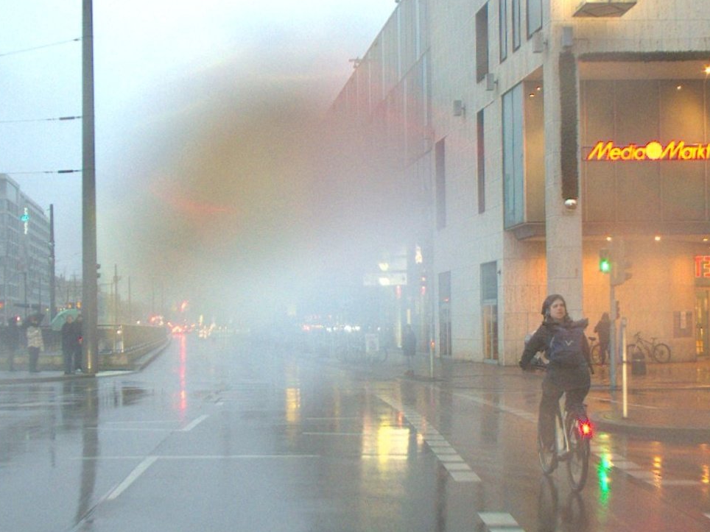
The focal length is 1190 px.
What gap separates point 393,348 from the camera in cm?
4742

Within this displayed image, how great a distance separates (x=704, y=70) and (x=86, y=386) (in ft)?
72.4

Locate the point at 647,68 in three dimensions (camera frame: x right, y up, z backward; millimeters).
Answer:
(9289, 5969, -38475)

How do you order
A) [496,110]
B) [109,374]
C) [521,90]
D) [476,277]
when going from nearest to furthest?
1. [109,374]
2. [521,90]
3. [496,110]
4. [476,277]

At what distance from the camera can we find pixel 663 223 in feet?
132

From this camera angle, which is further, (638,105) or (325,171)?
(325,171)

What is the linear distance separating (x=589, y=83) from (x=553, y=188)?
5.23 m

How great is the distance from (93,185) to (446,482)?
19086mm

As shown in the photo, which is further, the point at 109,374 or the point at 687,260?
the point at 687,260

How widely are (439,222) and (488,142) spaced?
461cm

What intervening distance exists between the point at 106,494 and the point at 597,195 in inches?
1248

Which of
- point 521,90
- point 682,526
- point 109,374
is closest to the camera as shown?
point 682,526

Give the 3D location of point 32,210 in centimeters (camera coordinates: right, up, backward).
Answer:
(-809, 132, -2964)

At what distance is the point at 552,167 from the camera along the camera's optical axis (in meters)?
36.4

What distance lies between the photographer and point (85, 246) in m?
35.5

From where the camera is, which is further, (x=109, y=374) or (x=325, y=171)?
(x=325, y=171)

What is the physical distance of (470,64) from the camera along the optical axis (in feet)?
154

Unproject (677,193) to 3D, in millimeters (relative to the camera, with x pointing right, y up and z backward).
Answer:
(10707, 2265, -40030)

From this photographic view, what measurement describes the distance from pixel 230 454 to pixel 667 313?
3223 centimetres

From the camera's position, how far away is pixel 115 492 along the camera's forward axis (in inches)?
395

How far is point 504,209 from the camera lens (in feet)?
138

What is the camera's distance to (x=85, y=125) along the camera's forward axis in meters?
35.8

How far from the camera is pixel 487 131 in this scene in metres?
44.4
